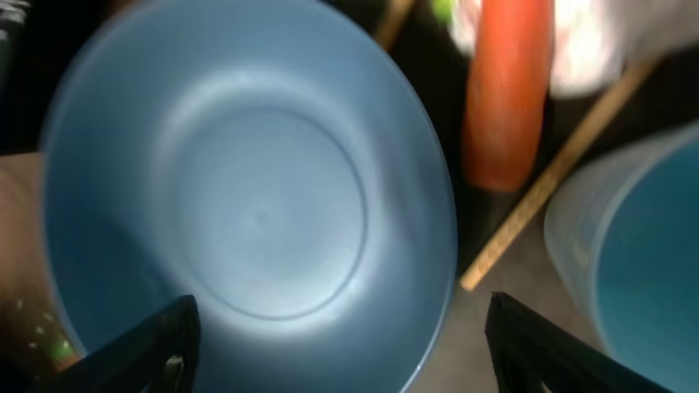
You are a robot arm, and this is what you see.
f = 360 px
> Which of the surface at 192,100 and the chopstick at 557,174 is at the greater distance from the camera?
the surface at 192,100
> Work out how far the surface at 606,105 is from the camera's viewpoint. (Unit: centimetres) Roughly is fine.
14cm
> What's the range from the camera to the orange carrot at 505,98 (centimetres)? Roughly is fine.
13cm
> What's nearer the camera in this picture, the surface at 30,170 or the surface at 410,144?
the surface at 410,144
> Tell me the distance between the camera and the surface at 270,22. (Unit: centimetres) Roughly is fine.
15cm
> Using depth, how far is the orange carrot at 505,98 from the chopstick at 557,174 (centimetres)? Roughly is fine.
4cm
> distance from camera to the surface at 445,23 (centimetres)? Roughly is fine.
16cm
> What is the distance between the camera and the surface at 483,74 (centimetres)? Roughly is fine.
13cm
